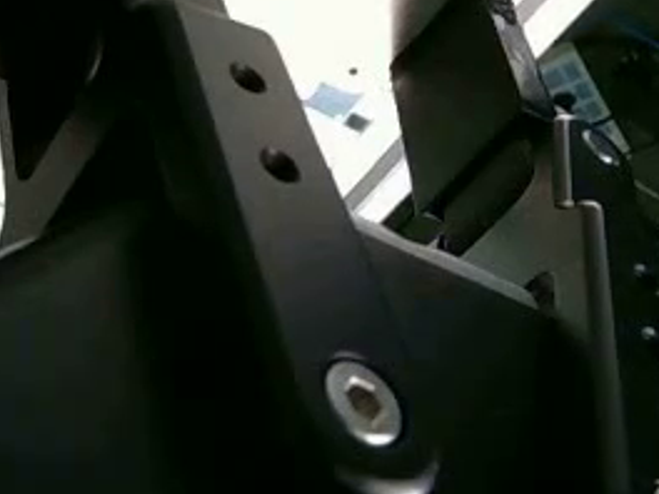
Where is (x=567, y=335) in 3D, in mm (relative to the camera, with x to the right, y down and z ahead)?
(23, 8, 99)

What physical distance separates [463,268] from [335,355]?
0.035 meters

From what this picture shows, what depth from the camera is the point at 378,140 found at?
41.1 centimetres

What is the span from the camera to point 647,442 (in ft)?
0.279

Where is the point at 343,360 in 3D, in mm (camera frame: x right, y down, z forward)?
(1, 8, 72)

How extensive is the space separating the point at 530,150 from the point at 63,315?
0.079 m

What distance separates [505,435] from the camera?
0.286 feet

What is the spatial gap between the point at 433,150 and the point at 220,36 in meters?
0.063

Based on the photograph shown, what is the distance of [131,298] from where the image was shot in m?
0.076

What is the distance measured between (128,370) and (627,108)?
1422 millimetres

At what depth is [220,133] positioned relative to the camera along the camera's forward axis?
8.0 centimetres

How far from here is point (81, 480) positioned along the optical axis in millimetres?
64

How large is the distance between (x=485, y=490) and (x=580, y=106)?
140.8 centimetres

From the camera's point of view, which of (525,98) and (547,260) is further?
(525,98)

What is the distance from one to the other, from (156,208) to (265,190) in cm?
1.0

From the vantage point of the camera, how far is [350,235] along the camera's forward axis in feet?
0.268

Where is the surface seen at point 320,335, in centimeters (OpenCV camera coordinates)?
(-0.1, 0.6, 7.1)

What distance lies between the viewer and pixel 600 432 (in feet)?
0.278

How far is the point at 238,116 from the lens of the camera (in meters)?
0.084
